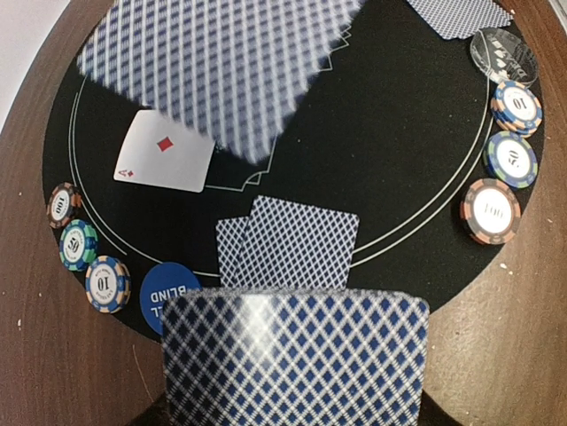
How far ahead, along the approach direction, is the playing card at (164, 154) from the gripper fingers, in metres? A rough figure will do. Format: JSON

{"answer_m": 0.14}

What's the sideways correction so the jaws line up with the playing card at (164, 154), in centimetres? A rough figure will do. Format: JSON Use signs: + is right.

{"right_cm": -9}

